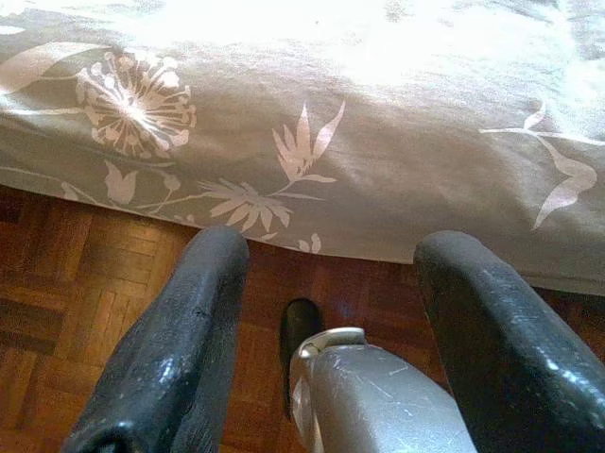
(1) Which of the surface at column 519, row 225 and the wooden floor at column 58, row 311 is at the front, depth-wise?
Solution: surface at column 519, row 225
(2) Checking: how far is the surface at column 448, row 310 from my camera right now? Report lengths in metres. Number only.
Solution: 0.084
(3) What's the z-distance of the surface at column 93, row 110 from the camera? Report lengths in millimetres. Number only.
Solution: 271
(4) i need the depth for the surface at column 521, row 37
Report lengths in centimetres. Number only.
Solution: 24.9
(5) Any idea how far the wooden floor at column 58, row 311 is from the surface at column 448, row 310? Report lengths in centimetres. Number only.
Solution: 73.7
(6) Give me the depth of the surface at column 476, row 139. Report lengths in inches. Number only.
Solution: 9.7
